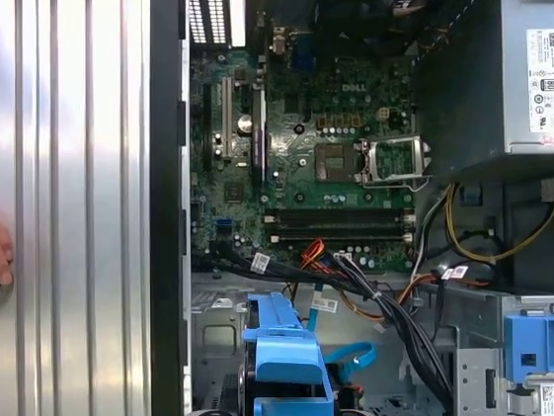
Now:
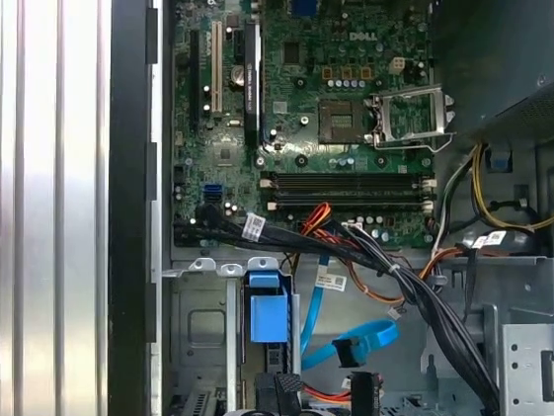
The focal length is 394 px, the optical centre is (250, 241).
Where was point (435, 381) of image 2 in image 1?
[413, 386]
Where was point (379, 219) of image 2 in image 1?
[366, 249]
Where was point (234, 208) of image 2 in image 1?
[242, 239]
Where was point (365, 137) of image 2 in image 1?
[355, 177]
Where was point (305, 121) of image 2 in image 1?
[303, 163]
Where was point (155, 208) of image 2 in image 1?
[185, 261]
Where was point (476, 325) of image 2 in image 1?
[449, 337]
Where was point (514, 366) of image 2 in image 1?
[465, 381]
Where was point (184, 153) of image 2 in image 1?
[198, 192]
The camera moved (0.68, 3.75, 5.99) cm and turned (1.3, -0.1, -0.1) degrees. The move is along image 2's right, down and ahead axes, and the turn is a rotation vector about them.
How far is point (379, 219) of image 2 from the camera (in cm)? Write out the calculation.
Match in image 1: (366, 249)
Lens distortion: small
Without the rotation = (366, 249) rotated by (-1.3, 0.1, 0.1) degrees = (367, 258)
Shift in y = 258 - 219 = 39 px
Pixels from centre = 258 - 241 = 17 px
Depth = (focal length · move down - pixels from centre · move ahead) / shift = (394 · 3.75 - 17 · 5.99) / 39 = (1477.5 - 101.83) / 39 = 1375.67 / 39 = 35.3 cm
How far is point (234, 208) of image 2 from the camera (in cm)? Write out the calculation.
Match in image 1: (242, 239)
Lens distortion: small
Without the rotation = (242, 239) rotated by (-1.3, 0.1, 0.1) degrees = (243, 248)
Shift in y = 248 - 208 = 40 px
Pixels from centre = 248 - 241 = 7 px
Depth = (focal length · move down - pixels from centre · move ahead) / shift = (394 · 3.75 - 7 · 5.99) / 40 = (1477.5 - 41.93) / 40 = 1435.57 / 40 = 35.9 cm
